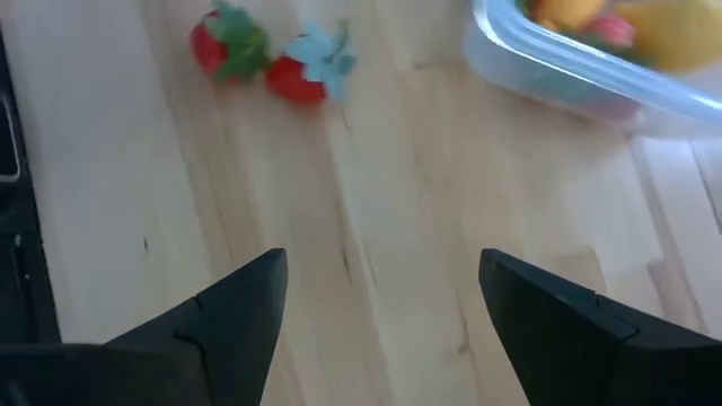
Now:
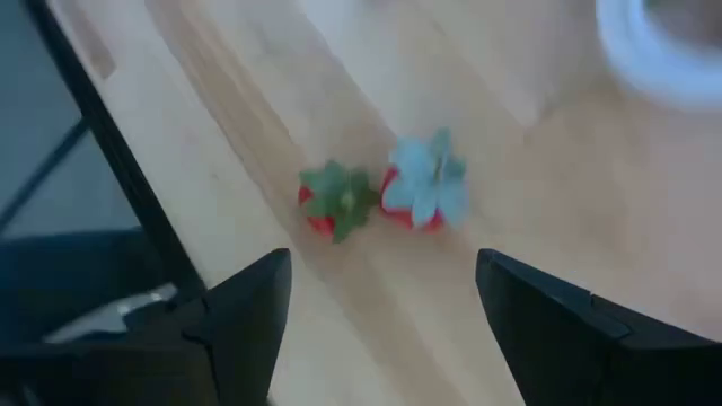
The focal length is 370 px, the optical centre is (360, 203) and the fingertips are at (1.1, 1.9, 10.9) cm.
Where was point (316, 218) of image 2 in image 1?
[211, 40]
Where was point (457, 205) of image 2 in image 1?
[337, 90]
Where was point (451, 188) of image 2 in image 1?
[337, 77]
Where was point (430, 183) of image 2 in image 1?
[324, 61]
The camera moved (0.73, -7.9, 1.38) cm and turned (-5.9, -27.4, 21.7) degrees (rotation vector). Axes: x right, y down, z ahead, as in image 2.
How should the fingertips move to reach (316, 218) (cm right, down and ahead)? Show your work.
Match in image 1: (211, 40)
Lens distortion: small
Without the rotation = (211, 40) rotated by (5.9, 27.4, -21.7) degrees = (337, 44)
Disparity in y = 44 - 218 = -174 px
Pixels from centre = 44 - 203 = -159 px
Depth = (focal length * move down - pixels from centre * move ahead) / disparity = (370 * (-7.9) - (-159) * 1.38) / (-174) = (-2923 - (-219.42)) / (-174) = -2703.58 / (-174) = 15.5 cm
Right of the camera = (x - centre x) * depth / focal length = (316 - 360) * 15.5 / 370 = -1.8 cm
Down from the camera = (y - centre y) * depth / focal length = (218 - 203) * 15.5 / 370 = 0.6 cm
Offset = (right, down, depth) - fingertips = (-1.8, 0.6, 15.5) - (1.1, 1.9, 10.9) = (-2.9, -1.3, 4.6) cm
Between the fingers? no
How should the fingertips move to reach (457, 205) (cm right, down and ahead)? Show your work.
Match in image 1: (337, 90)
Lens distortion: small
Without the rotation = (337, 90) rotated by (5.9, 27.4, -21.7) degrees = (467, 22)
Disparity in y = 22 - 205 = -183 px
Pixels from centre = 22 - 203 = -181 px
Depth = (focal length * move down - pixels from centre * move ahead) / disparity = (370 * (-7.9) - (-181) * 1.38) / (-183) = (-2923 - (-249.78)) / (-183) = -2673.22 / (-183) = 14.6 cm
Right of the camera = (x - centre x) * depth / focal length = (457 - 360) * 14.6 / 370 = 3.8 cm
Down from the camera = (y - centre y) * depth / focal length = (205 - 203) * 14.6 / 370 = 0.1 cm
Offset = (right, down, depth) - fingertips = (3.8, 0.1, 14.6) - (1.1, 1.9, 10.9) = (2.7, -1.8, 3.7) cm
Between the fingers? no
